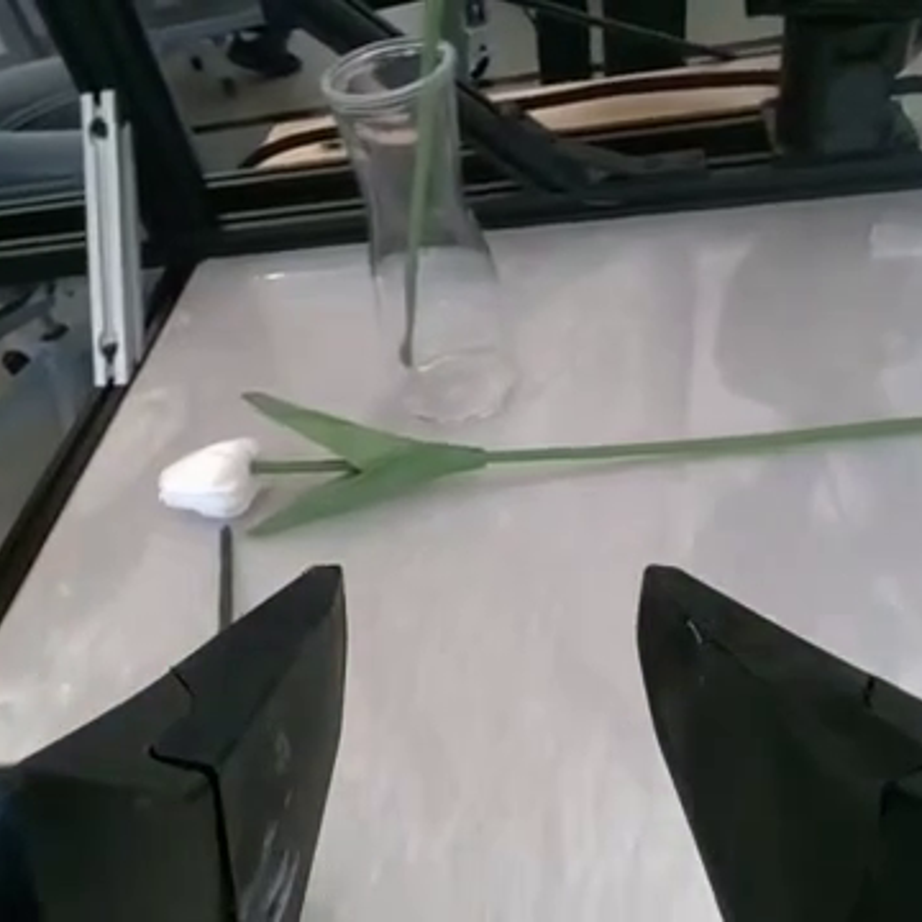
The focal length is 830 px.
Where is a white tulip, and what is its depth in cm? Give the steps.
Location: (208, 480)
Edge pixels: (206, 445), (210, 517)
Size in the image = √((210 - 206)² + (517 - 445)²) = 72 px
Real size ≈ 2.9 cm
Depth = focal length · real size / size in the image = 830 · 2.9 / 72 = 33.4 cm
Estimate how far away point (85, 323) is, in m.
0.447
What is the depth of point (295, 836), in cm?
7.9
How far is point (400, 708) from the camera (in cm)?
27.0
